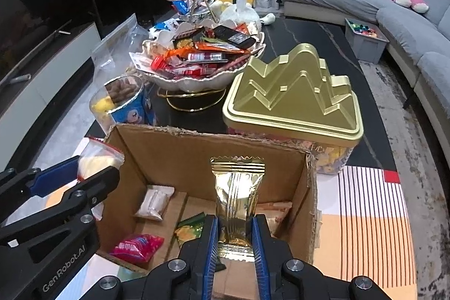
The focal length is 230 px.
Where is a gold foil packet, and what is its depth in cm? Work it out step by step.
Location: (238, 176)
Opposite edges: (237, 157), (237, 258)
Size in pixels = 258 - 157 = 101 px
Real size ≈ 5.8 cm
Depth = focal length · real size / size in pixels = 230 · 5.8 / 101 = 13.2 cm
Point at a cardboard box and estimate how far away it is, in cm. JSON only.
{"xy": [174, 157], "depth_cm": 27.9}
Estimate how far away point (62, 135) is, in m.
1.091
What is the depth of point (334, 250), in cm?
29.8
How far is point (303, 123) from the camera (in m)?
0.302
